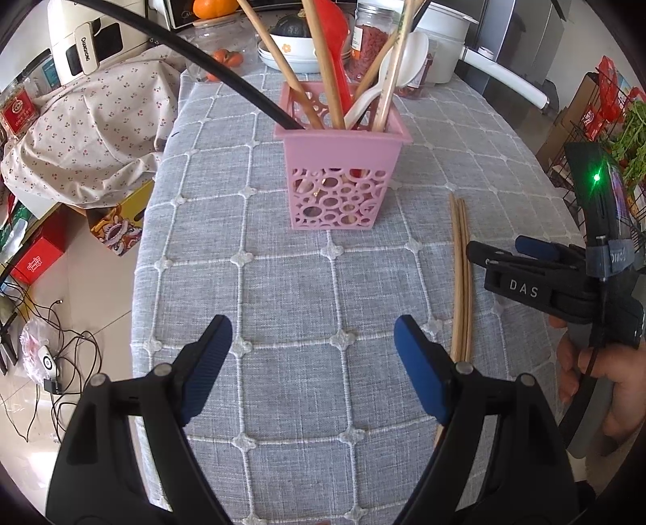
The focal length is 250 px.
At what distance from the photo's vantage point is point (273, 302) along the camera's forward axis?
0.18m

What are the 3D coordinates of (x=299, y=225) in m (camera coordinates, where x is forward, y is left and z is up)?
(0.198, 0.010, 0.023)

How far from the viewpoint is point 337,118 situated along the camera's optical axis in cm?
13.2

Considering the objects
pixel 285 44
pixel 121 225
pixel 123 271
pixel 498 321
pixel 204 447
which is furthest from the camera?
pixel 123 271

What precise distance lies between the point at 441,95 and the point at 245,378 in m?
0.51

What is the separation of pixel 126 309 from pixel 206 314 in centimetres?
48.3

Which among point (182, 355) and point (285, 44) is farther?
point (285, 44)

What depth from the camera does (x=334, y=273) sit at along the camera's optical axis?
188 mm

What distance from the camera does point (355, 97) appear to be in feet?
0.49

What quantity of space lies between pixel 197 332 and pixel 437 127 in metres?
0.38

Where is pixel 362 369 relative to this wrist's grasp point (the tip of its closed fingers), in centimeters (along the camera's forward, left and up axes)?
(2.4, -3.5, -4.4)

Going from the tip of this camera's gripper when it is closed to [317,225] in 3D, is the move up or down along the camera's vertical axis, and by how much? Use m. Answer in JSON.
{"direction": "up", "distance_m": 0.058}

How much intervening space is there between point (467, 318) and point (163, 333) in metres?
0.24

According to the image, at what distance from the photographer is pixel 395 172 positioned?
0.789 ft

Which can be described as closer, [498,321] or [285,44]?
[498,321]

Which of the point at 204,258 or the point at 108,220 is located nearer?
the point at 204,258

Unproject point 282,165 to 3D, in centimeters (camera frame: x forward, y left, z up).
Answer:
(24.0, 3.0, 9.0)

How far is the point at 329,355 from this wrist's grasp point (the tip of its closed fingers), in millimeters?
46

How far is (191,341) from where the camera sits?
15.9 cm

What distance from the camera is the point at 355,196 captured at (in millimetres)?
173

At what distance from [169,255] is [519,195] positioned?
41.1cm

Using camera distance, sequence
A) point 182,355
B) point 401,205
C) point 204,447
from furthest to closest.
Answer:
point 401,205, point 204,447, point 182,355

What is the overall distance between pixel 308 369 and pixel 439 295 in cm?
11.7

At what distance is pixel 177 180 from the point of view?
229 mm

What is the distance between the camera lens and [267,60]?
328 millimetres

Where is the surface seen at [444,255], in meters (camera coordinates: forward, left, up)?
(0.197, -0.116, -0.001)

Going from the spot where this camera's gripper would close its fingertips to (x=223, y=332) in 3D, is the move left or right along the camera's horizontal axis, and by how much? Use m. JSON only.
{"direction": "left", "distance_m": 0.038}
